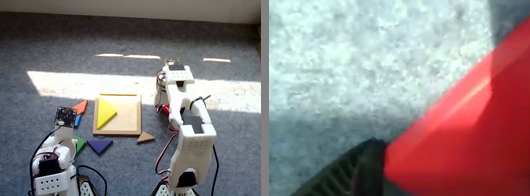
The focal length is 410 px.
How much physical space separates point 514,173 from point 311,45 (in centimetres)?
6.3

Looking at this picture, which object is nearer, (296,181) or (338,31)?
(338,31)

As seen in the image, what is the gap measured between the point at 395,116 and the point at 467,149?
22 millimetres

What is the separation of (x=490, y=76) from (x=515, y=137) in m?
0.02

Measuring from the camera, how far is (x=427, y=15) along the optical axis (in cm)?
9.5

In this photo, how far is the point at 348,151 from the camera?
11.3cm

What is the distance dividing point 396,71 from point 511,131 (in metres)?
0.03

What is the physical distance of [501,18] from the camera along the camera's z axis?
9.5 centimetres

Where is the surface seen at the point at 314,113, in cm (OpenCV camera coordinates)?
(-2.3, 0.4, 11.3)

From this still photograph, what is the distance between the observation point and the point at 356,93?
109 millimetres

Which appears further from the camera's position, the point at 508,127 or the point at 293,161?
the point at 293,161

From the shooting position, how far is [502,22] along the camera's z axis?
9.5cm

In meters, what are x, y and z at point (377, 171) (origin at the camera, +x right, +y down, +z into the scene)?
(-0.006, 0.019, 0.106)

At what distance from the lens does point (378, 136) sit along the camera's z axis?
0.12 metres

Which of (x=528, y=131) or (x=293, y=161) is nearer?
(x=528, y=131)

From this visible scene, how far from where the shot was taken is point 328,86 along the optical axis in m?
0.11

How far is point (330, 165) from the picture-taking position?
0.346 feet

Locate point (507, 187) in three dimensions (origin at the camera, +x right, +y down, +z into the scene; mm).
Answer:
(30, 25, 112)

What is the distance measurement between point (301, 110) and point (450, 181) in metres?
0.04

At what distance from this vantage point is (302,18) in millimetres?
98
